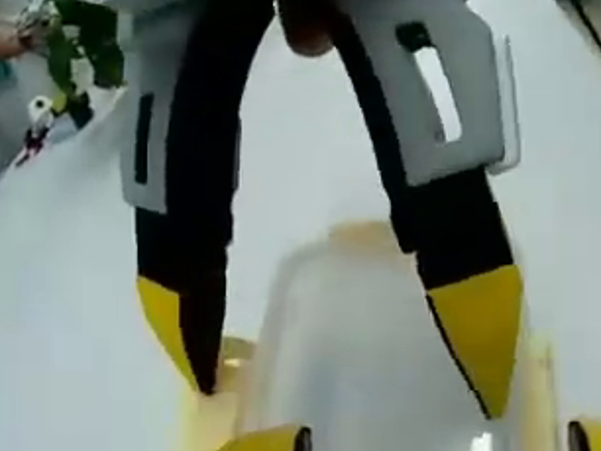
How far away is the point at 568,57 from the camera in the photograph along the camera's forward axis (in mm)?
346

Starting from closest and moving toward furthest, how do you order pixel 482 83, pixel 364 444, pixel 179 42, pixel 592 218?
pixel 482 83, pixel 179 42, pixel 364 444, pixel 592 218

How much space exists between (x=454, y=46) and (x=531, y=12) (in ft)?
1.696

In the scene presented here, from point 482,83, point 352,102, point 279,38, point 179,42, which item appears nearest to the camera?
point 482,83

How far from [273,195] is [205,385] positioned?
0.714 feet

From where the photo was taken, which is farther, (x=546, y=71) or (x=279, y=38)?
(x=279, y=38)

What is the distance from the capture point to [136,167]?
4.87 inches

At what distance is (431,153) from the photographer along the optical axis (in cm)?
8.2

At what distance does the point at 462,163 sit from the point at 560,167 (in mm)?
233

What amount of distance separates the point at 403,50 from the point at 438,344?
0.174m

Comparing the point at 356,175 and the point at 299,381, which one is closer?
the point at 299,381

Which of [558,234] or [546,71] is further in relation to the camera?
[546,71]

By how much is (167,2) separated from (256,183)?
268 millimetres

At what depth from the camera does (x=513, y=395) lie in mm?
174

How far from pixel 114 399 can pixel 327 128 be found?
29.6 centimetres

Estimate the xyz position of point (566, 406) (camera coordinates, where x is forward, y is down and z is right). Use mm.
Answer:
(157, 91, 123)

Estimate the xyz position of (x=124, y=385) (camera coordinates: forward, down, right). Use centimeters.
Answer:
(27.6, 11.2, -13.9)

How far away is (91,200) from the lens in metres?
0.486

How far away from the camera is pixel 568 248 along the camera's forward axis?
213mm

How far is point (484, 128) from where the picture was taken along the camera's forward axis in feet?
0.254

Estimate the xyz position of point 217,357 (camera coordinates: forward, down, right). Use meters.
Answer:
(0.147, 0.047, -0.033)

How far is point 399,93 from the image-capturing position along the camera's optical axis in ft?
0.267

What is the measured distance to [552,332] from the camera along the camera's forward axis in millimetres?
185
